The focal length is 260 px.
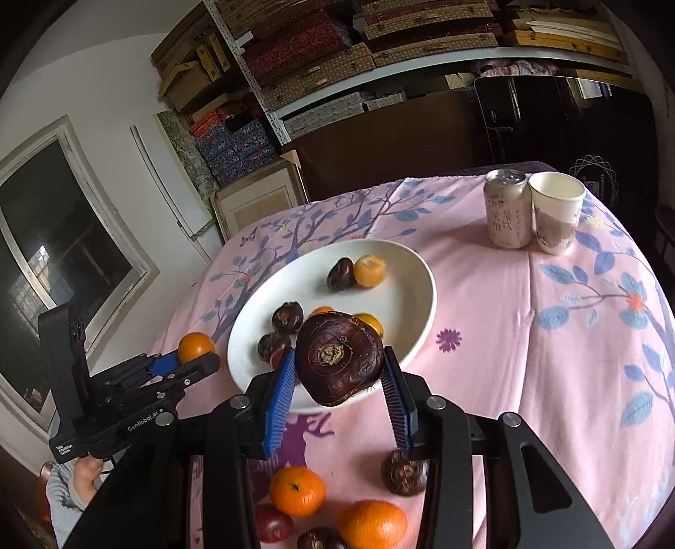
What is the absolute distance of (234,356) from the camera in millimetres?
289

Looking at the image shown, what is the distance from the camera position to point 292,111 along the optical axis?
99.2 centimetres

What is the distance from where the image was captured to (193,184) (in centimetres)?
131.3

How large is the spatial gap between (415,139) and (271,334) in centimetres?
98.6

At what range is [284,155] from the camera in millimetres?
1097

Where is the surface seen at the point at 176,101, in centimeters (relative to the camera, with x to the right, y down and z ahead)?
(-99.2, -112.9, 103.6)

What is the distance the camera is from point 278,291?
0.377 meters

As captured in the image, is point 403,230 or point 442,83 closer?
point 403,230

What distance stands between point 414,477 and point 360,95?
4.117ft

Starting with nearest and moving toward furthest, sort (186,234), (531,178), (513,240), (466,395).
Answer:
(466,395)
(531,178)
(513,240)
(186,234)

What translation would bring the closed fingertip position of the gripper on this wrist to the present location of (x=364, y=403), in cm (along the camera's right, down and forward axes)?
(2.2, 6.9, 9.1)

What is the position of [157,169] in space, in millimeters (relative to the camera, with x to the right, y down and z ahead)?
(-1020, -666, 1087)

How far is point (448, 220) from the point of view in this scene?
37.1cm

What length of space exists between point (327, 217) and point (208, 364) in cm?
40.9

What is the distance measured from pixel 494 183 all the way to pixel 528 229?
7.2 cm

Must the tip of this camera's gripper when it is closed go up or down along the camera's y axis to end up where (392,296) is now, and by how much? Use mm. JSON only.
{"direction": "up", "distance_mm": 26}

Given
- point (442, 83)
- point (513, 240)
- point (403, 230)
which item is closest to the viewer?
point (513, 240)

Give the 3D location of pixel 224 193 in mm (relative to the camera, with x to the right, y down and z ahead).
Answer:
(-666, -548, 1337)

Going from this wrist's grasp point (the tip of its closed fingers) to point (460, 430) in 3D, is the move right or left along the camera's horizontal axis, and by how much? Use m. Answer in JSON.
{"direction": "right", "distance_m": 0.034}

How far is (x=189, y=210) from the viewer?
4.317 feet

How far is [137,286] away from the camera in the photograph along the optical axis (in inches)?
43.47

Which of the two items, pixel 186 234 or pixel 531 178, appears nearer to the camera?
pixel 531 178

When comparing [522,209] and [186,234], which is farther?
[186,234]

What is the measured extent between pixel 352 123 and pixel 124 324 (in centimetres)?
141.4

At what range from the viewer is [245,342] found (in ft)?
1.047

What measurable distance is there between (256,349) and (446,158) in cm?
101.3

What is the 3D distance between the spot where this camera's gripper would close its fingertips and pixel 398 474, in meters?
0.104
